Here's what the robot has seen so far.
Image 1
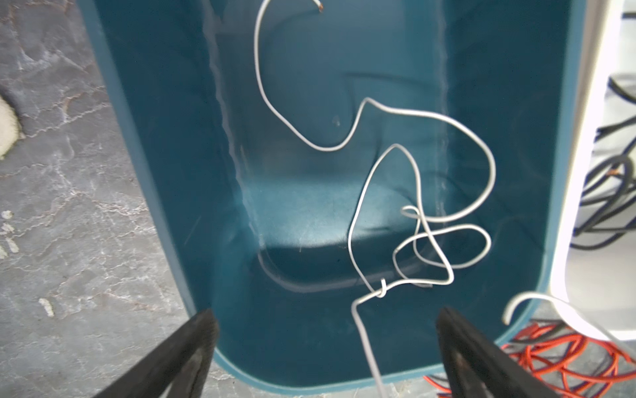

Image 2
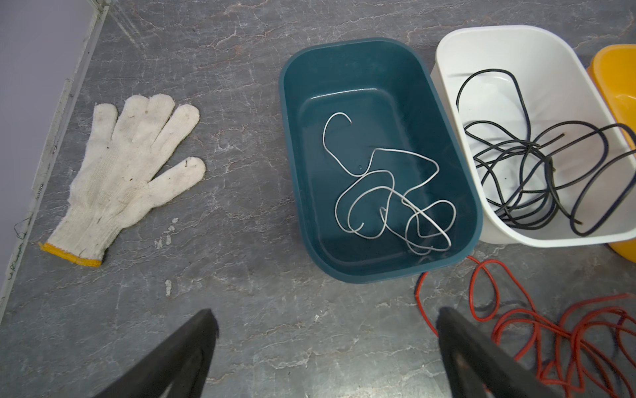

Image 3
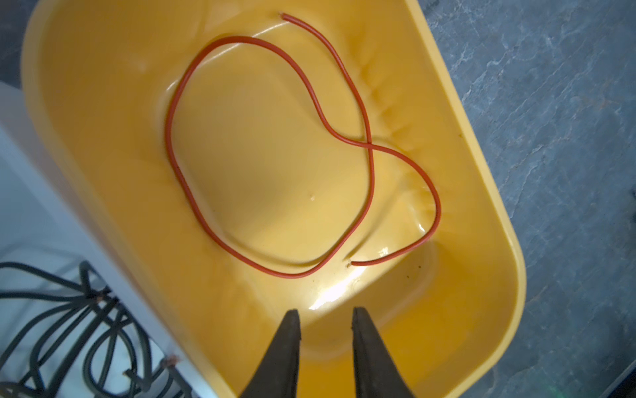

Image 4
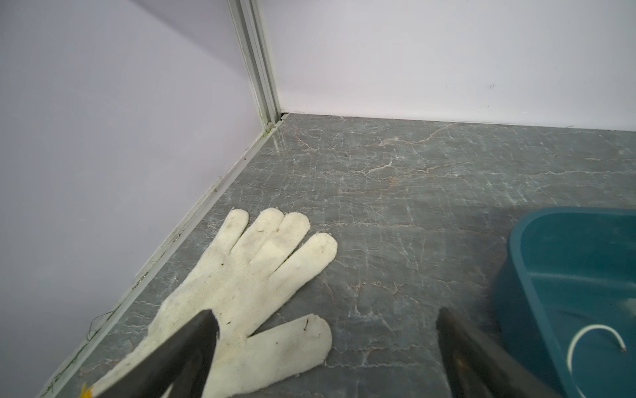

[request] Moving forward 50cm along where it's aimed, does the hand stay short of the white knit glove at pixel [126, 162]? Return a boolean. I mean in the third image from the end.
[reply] false
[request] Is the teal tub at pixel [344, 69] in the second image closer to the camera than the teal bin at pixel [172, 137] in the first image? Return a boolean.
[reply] false
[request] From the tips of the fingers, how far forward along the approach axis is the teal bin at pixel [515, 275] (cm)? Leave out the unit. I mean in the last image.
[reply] 3.3
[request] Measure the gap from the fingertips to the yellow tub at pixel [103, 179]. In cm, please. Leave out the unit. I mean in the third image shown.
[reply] 10.9
